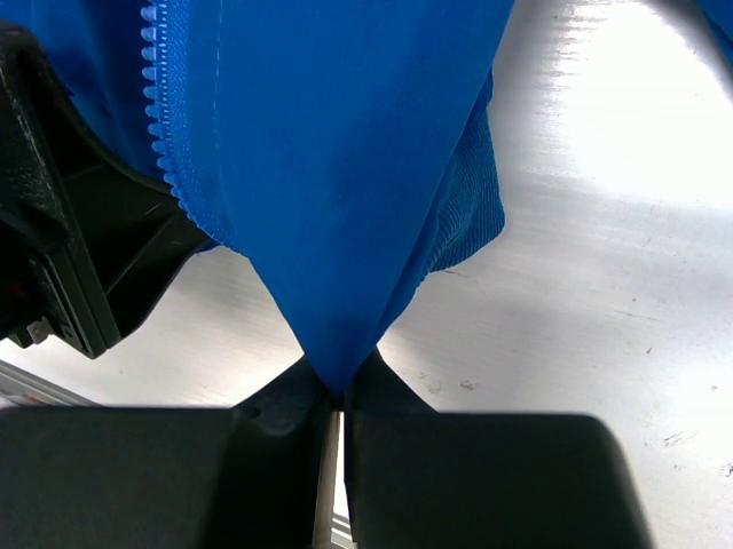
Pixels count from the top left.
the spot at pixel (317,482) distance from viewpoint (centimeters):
6
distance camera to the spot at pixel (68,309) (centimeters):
14
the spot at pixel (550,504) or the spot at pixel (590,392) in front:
spot at pixel (550,504)
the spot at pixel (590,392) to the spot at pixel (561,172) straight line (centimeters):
9
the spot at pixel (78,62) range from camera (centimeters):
19
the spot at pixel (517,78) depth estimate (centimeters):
15
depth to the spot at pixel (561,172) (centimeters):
16
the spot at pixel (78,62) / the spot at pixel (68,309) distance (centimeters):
12
